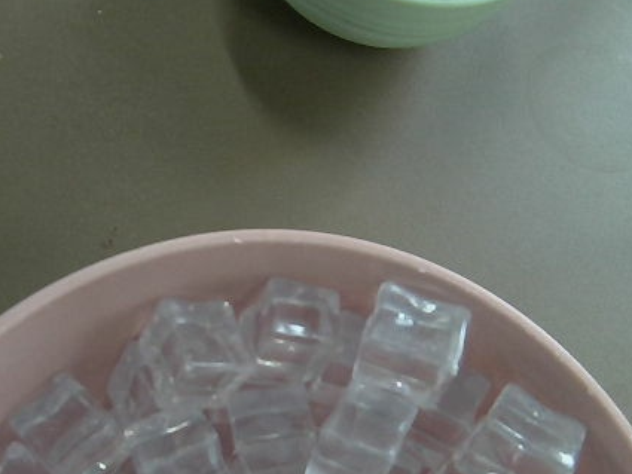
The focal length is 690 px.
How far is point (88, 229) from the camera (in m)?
0.260
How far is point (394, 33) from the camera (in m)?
0.264
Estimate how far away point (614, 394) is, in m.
0.286
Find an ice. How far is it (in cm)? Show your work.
Location: (412, 339)
Opposite edges: (364, 328), (458, 361)
Size in pixels = √((458 − 364)² + (361 − 328)²) = 100 px
Real size ≈ 2.5 cm
Distance from the camera = focal length × real size ÷ size in pixels = 690 × 2.5 ÷ 100 = 17.2 cm
